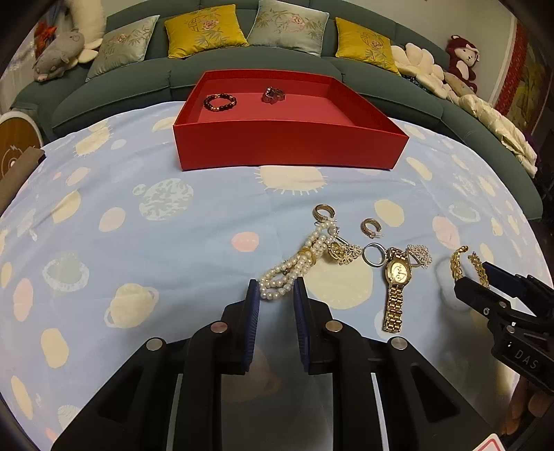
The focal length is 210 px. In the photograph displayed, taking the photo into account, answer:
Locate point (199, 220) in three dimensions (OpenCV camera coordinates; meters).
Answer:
(-0.061, -0.010, 0.158)

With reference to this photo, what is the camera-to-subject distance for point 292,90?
1.116 ft

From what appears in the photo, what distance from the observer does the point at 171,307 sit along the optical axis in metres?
0.117

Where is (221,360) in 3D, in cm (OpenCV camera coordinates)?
(-2.0, 4.5, 6.5)

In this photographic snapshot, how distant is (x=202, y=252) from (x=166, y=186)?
8.3 cm

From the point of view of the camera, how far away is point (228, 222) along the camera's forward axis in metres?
0.160

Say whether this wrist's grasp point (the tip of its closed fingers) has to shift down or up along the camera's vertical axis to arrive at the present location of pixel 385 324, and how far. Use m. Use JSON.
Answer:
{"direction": "down", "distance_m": 0.027}

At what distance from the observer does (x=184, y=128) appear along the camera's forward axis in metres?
0.151

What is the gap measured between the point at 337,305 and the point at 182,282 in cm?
10.3

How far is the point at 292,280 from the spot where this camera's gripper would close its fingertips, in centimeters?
1.1

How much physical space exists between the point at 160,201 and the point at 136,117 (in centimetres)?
22.7

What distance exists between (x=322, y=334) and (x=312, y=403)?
6.1 cm

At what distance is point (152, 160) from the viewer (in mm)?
197

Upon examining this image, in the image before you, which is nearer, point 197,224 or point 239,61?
point 197,224

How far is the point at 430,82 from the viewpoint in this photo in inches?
33.29

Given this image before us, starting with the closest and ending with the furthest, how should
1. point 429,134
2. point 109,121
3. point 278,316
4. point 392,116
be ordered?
point 278,316
point 109,121
point 429,134
point 392,116

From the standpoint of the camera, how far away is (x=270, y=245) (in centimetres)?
15.2

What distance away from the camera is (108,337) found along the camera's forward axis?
9.5cm

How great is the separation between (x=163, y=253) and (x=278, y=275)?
0.083m

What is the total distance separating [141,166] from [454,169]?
0.485 metres

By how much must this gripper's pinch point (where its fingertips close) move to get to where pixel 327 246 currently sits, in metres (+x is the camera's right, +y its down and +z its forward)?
(0.036, -0.026, 0.022)

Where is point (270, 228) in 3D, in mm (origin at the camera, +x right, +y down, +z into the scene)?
(-6, -3, 161)

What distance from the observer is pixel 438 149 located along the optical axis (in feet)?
1.047

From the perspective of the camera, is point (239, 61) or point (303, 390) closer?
point (303, 390)

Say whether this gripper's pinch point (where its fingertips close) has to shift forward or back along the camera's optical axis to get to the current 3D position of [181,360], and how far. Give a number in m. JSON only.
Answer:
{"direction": "back", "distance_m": 0.070}

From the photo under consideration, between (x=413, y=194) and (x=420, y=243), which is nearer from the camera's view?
(x=420, y=243)

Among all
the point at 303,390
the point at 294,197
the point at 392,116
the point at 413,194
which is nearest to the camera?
the point at 303,390
